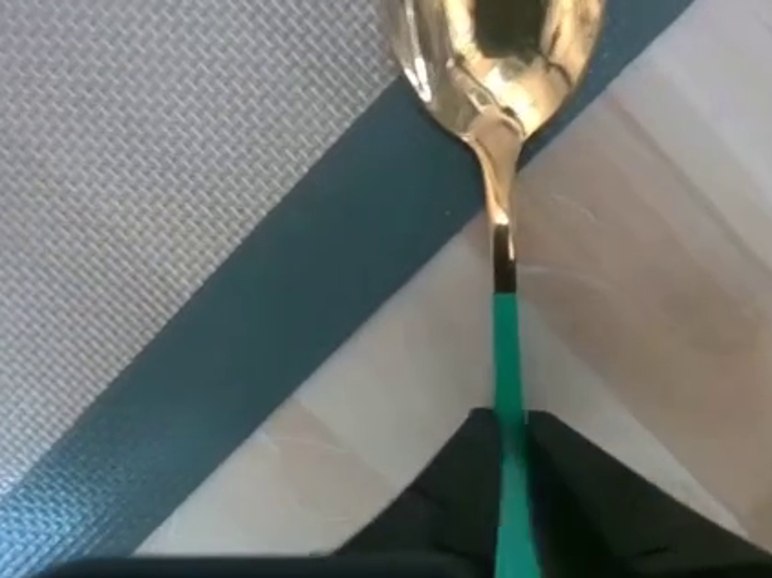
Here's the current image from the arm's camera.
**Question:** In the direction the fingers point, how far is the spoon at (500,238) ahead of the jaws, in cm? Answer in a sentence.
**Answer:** Moving straight along its axis, the tool tip reaches the level of the spoon at (500,238) after 0.8 cm.

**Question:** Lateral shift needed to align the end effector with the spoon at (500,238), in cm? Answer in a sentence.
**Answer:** The lateral move that lines the hand up with the spoon at (500,238) is 0.3 cm to the left.

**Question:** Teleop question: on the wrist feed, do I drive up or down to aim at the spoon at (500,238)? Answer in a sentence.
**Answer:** For pointing at the spoon at (500,238), the required shift in the wrist image is up.

